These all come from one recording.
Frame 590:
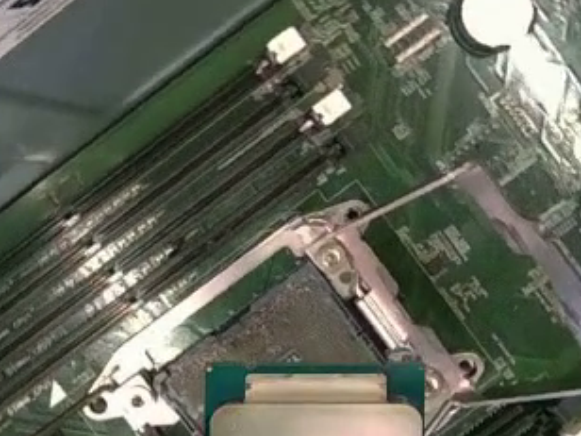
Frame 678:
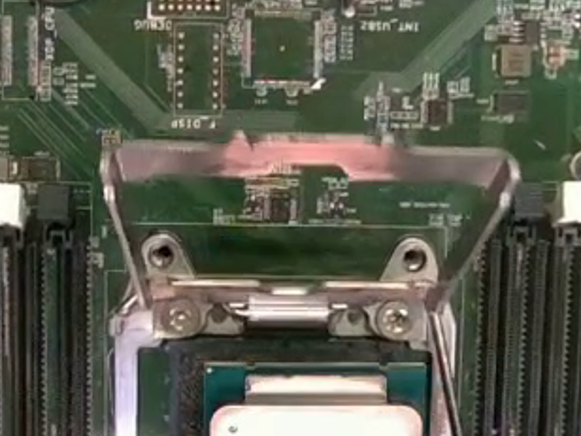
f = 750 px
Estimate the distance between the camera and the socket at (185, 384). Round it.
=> Roughly 0.16 metres.
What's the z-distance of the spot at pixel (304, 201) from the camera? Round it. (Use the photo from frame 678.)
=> 0.17 metres from the camera.
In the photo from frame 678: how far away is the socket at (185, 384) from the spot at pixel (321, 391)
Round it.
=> Best guess: 0.03 metres.
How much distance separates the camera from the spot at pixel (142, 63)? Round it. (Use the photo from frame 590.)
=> I'd estimate 0.18 metres.
